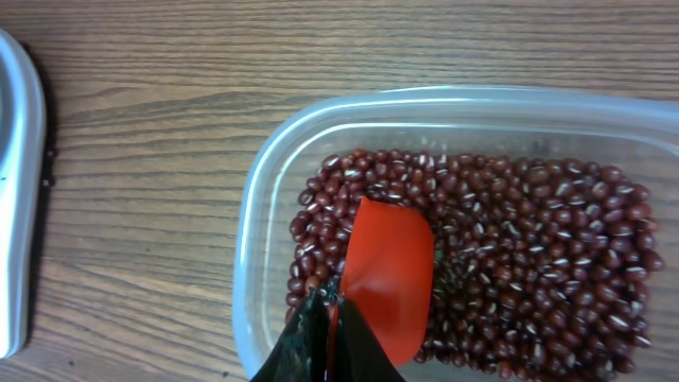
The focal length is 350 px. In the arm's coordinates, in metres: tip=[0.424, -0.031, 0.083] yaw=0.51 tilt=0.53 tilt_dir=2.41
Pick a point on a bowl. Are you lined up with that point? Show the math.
Bowl: at (532, 122)
Spot straight below the gripper: (369, 267)
Error right in the image ≈ 0.060 m
Error up in the image ≈ 0.058 m
Image right, in the arm's axes = (cos(yaw), sin(yaw)) = (cos(0.51), sin(0.51)) = (0.873, 0.488)
Image up, in the arm's axes = (-sin(yaw), cos(yaw)) = (-0.488, 0.873)
Move = error right * image right + error up * image up = 0.060 * (0.873, 0.488) + 0.058 * (-0.488, 0.873) = (0.024, 0.080) m
Goal = tip + move = (0.424, -0.031) + (0.024, 0.080) = (0.448, 0.049) m
Length of the move = sqrt(0.024^2 + 0.080^2) = 0.084 m
Lined up (within 0.02 m)? 0.084 >= 0.02, so no
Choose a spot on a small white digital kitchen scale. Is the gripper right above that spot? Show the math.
Small white digital kitchen scale: at (22, 99)
Spot straight below the gripper: (369, 267)
Error right in the image ≈ -0.216 m
Error up in the image ≈ 0.099 m
Image right, in the arm's axes = (cos(yaw), sin(yaw)) = (cos(0.51), sin(0.51)) = (0.873, 0.488)
Image up, in the arm's axes = (-sin(yaw), cos(yaw)) = (-0.488, 0.873)
Move = error right * image right + error up * image up = -0.216 * (0.873, 0.488) + 0.099 * (-0.488, 0.873) = (-0.237, -0.019) m
Goal = tip + move = (0.424, -0.031) + (-0.237, -0.019) = (0.187, -0.050) m
Length of the move = sqrt((-0.237)^2 + (-0.019)^2) = 0.238 m
Lined up (within 0.02 m)? 0.238 >= 0.02, so no
